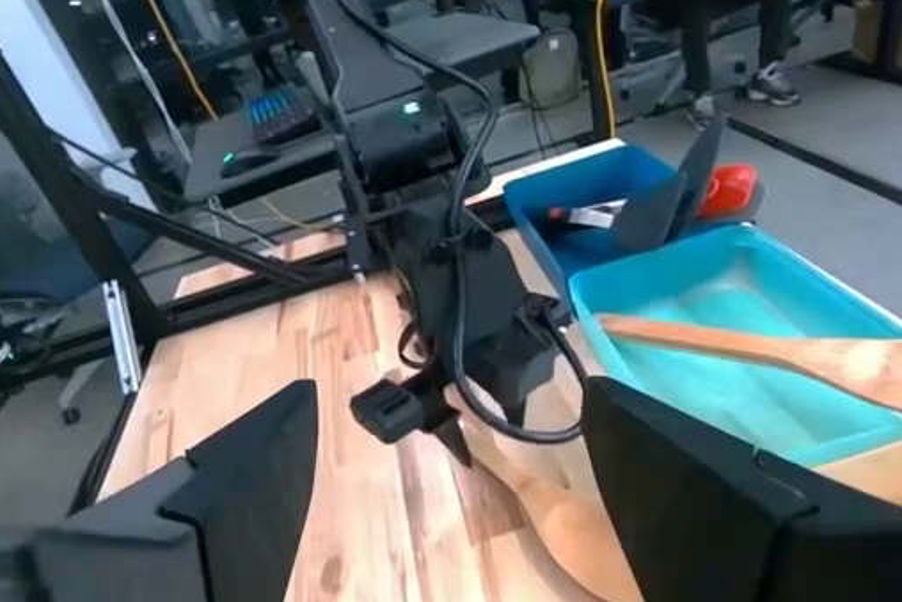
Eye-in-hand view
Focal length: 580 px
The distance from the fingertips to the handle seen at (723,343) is 41.9 cm.
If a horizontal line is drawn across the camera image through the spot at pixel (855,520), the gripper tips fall above it.
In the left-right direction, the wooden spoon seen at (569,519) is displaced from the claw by 10.7 cm right.
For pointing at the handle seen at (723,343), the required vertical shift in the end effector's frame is down.
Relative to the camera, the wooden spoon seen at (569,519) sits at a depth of 41.6 cm.
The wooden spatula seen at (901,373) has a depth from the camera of 35.6 cm.
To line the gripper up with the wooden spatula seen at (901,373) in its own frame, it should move 29.9 cm right and 11.1 cm down.
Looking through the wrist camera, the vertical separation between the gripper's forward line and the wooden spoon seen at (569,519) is 23.8 cm down.
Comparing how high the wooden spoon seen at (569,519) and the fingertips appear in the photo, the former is lower.
